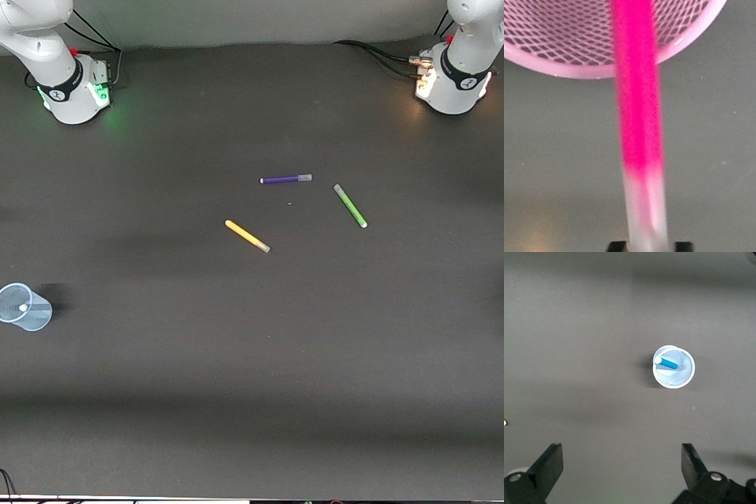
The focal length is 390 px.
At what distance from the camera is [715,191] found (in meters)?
0.457

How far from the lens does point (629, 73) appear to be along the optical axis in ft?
0.389

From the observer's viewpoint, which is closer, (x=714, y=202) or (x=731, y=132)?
(x=731, y=132)

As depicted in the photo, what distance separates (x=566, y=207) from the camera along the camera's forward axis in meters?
0.429

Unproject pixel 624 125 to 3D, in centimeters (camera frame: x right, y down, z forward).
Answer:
(-0.1, 0.0, 12.6)

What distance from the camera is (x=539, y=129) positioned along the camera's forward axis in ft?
1.054

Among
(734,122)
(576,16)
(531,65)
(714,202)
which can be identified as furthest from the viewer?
(714,202)

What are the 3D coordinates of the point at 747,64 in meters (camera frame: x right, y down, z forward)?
(0.091, -0.048, 0.295)

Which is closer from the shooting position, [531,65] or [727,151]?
[531,65]

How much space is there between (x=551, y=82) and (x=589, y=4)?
12.4 centimetres

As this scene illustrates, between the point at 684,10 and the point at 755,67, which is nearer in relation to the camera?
the point at 684,10

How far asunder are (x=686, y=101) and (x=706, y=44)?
59mm

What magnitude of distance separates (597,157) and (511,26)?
0.765 ft

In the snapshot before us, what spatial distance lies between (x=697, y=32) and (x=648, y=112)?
3.9 cm

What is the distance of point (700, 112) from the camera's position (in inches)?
13.20

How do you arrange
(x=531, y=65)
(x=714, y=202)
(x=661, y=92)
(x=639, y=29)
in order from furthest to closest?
(x=714, y=202)
(x=661, y=92)
(x=531, y=65)
(x=639, y=29)

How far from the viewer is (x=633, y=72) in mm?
118

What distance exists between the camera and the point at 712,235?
1.858 feet

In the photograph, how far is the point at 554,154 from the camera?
35.0 cm

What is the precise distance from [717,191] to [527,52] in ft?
1.191

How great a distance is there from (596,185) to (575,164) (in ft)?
0.152

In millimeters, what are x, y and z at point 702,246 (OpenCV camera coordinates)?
(113, 186, 593)

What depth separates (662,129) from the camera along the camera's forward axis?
1.134 feet
